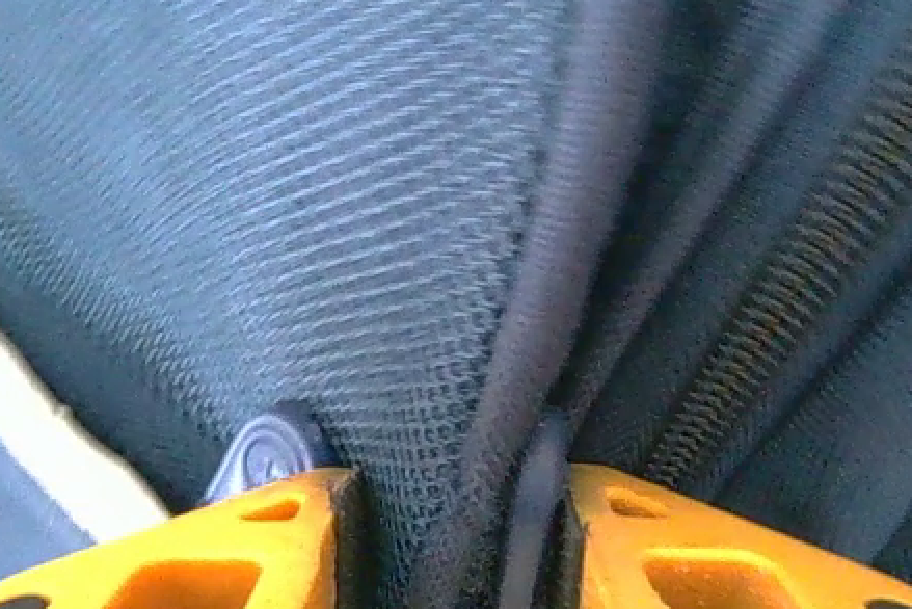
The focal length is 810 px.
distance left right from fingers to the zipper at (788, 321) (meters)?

right 0.037m

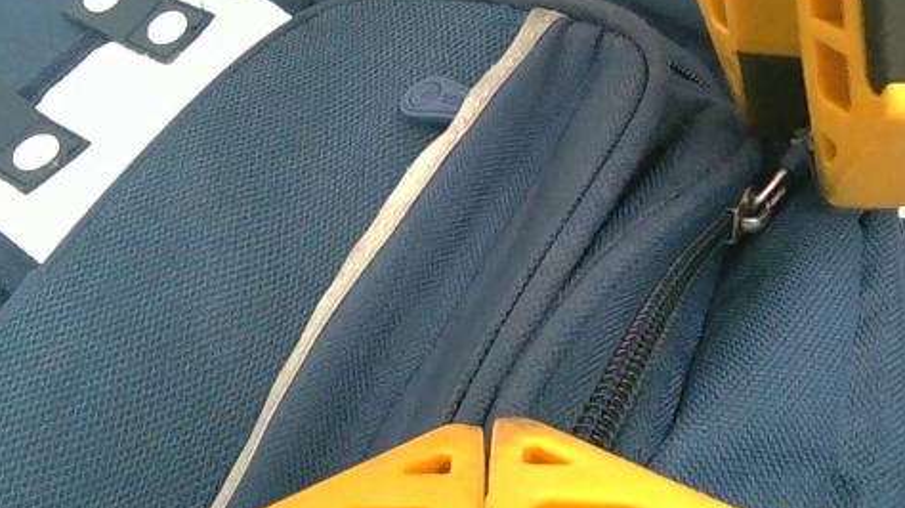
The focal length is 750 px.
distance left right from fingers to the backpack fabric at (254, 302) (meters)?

left 0.048m

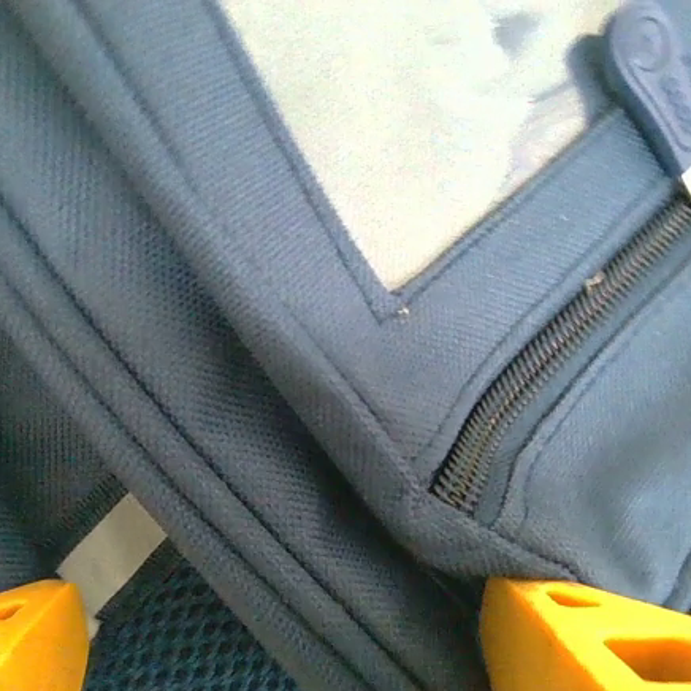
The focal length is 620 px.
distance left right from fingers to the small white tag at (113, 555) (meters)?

left 0.028m

